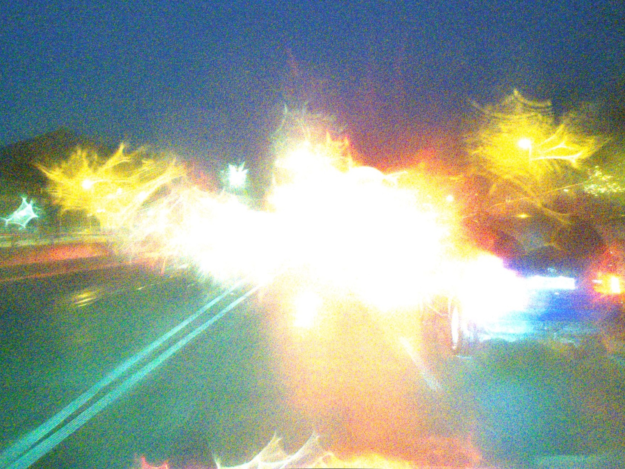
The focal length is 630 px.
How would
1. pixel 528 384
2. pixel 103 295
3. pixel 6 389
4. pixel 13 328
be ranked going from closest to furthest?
pixel 6 389 < pixel 528 384 < pixel 13 328 < pixel 103 295

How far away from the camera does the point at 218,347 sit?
26.9 ft

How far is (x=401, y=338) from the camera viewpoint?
8.95 metres

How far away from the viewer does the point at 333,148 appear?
240 ft

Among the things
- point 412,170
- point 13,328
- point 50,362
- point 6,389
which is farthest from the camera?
point 412,170

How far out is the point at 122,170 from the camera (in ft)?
137

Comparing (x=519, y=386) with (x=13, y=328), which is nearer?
(x=519, y=386)

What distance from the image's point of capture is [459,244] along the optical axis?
22.5 feet

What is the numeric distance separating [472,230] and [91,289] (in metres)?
10.2

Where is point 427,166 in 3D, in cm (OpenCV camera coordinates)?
(1331, -747, 7233)

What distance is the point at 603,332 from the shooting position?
20.4 ft

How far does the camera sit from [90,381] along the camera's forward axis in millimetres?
6384

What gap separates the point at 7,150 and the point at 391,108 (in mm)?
43023

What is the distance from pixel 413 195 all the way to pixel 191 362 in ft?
220

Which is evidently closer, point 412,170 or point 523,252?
point 523,252

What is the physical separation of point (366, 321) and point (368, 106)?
209 ft

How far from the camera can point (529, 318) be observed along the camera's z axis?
6.65 m

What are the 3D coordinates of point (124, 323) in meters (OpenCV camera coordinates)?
(-2.96, 1.32, 10.00)

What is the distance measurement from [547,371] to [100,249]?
749 inches

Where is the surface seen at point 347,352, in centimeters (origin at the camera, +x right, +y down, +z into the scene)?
(43, 140, 788)

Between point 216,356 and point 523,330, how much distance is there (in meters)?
3.55

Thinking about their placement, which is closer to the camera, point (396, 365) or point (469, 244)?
point (469, 244)

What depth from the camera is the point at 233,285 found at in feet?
53.8
